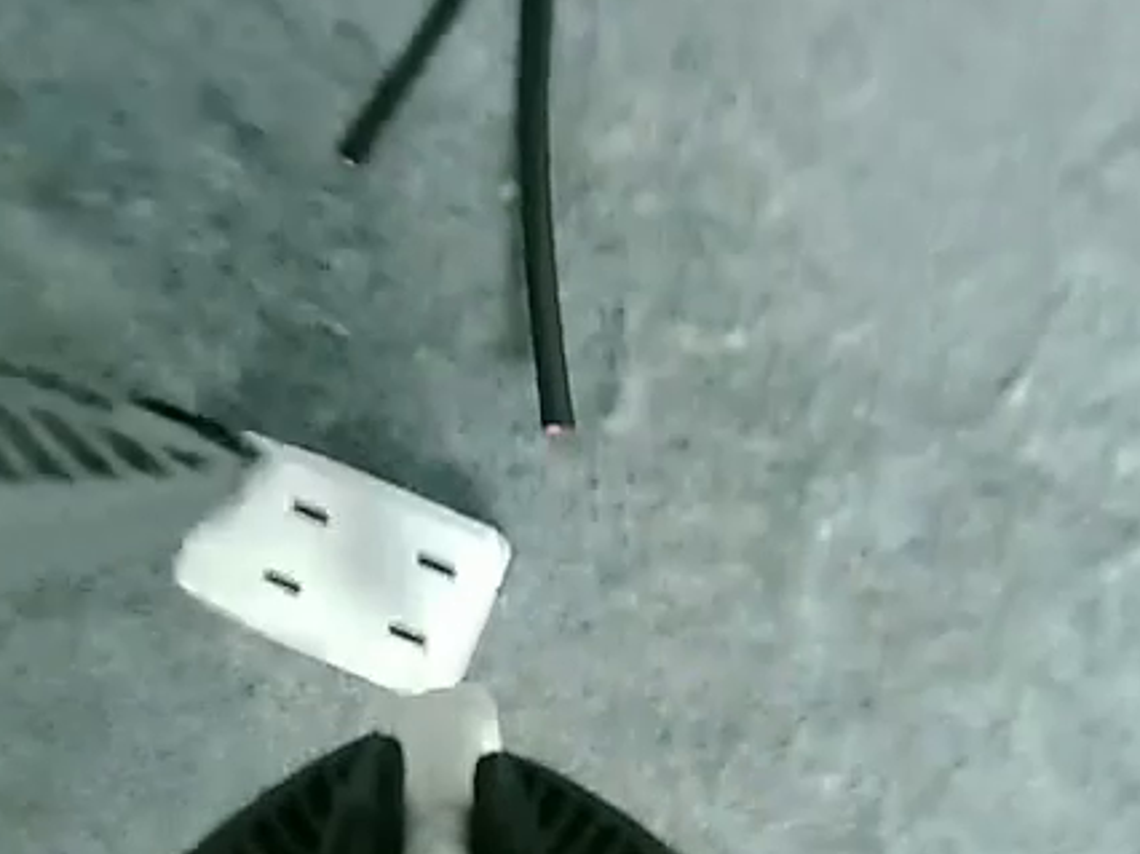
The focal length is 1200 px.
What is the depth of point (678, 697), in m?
0.21
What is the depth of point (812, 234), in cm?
21.0
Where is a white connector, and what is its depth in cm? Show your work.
Position in the image: (357, 574)
Opposite edges: (305, 652), (379, 479)
Apparent size = √((379 - 305)² + (652 - 479)²) = 188 px
True size ≈ 2.9 cm
Depth = focal length · true size / apparent size = 1200 · 2.9 / 188 = 18.5 cm
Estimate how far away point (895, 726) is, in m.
0.21
